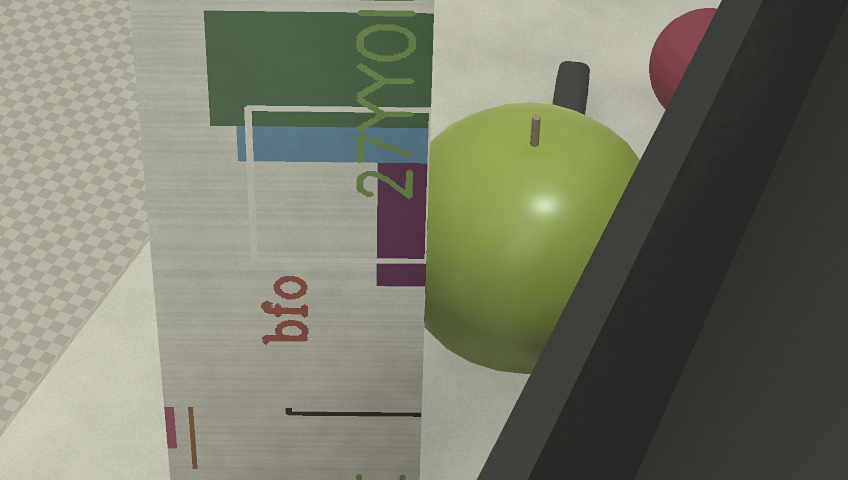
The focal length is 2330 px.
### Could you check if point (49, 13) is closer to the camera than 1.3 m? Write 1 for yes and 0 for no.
0

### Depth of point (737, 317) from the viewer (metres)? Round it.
0.72

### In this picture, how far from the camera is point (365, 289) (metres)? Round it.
0.57

